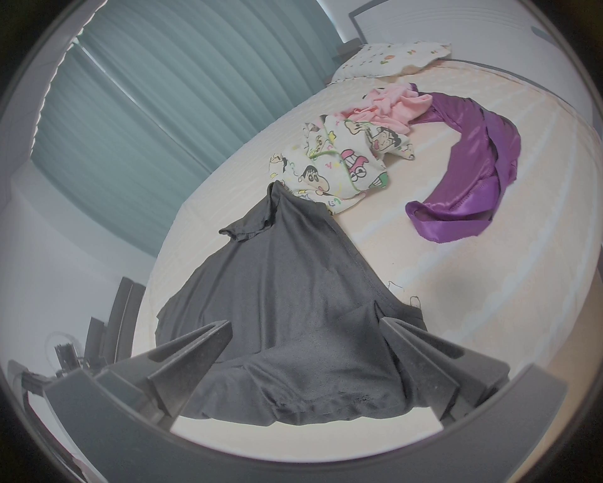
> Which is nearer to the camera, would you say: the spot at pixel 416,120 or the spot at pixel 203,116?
The spot at pixel 416,120 is closer.
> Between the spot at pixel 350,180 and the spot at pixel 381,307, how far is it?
About 157mm.
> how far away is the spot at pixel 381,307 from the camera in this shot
Approximately 144mm.
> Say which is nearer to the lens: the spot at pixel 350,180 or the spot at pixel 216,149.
Looks like the spot at pixel 350,180.
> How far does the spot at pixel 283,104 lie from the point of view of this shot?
Approximately 1150mm.
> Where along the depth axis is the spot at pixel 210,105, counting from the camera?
About 986mm from the camera.
